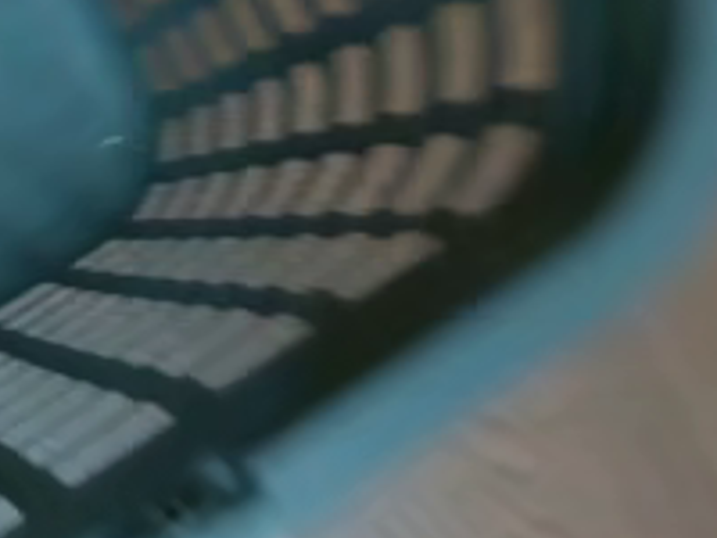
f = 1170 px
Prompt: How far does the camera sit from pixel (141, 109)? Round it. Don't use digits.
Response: Eighteen inches.

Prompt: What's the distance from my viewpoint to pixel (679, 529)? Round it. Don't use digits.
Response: Twenty-four inches.

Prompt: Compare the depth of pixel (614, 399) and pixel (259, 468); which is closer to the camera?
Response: Pixel (259, 468).

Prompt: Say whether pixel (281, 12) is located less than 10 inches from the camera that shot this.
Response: No.

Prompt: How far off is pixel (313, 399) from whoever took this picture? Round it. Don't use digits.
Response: Eight inches.

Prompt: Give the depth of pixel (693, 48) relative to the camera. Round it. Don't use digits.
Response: Ten inches.

